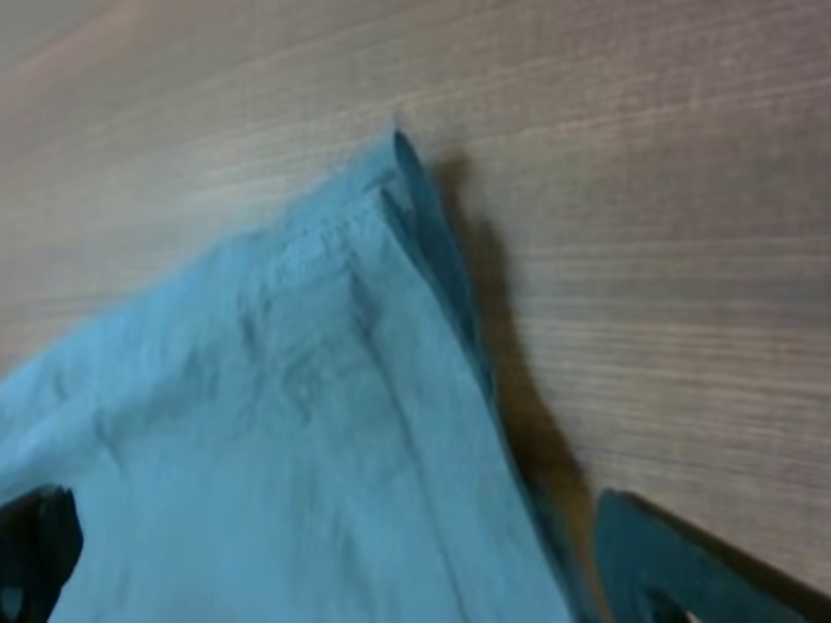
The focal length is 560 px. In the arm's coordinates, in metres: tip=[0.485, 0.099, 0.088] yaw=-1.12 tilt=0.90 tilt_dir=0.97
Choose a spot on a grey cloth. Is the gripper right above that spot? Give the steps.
Grey cloth: at (258, 416)
Going straight down, the gripper lands at: (500, 508)
Offset right in the image ~ -0.100 m
Offset up in the image ~ 0.035 m
Image right, in the arm's axes = (cos(yaw), sin(yaw)) = (cos(-1.12), sin(-1.12)) = (0.436, -0.900)
Image up, in the arm's axes = (-sin(yaw), cos(yaw)) = (0.900, 0.436)
Move = offset right * image right + offset up * image up = -0.100 * (0.436, -0.900) + 0.035 * (0.900, 0.436) = (-0.012, 0.105) m
Goal = tip + move = (0.485, 0.099) + (-0.012, 0.105) = (0.473, 0.204) m
Length of the move = sqrt((-0.012)**2 + 0.105**2) = 0.106 m
Lined up (within 0.02 m)? 0.106 >= 0.02, so no
